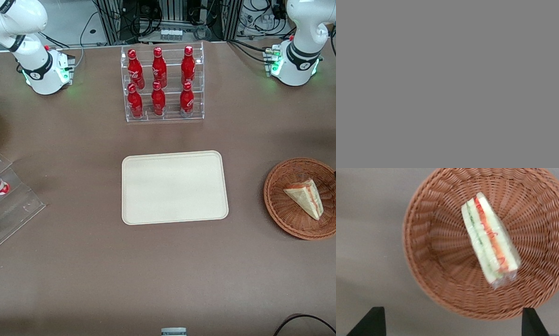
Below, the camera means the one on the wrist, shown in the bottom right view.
Is the gap between the camera and pixel [537, 230] smaller than 300 mm? (yes/no)
Answer:
No
distance from camera to the basket near [543, 215] in millimetres? Leave out the unit.
Answer:
396
How far away from the viewer does pixel [421, 241] sit in millimetres? Leave out the unit.
Answer:
433
How far is it from pixel [377, 320] over to the basket near [543, 215] in millimetres? Leave out the unit.
Answer:
345
Quick one: depth of pixel [360, 325] in millimetres? Leave out the unit.
Answer:
131
Estimate how far from the lens pixel [377, 320] is. Give it in millimetres. Leave out the unit.
Answer:
144
How much depth separates pixel [532, 311] from pixel [412, 226] in millimetres? Leave out the unit.
Answer:
272
Does pixel [448, 177] lie beyond 200 mm of the camera? (yes/no)
Answer:
Yes
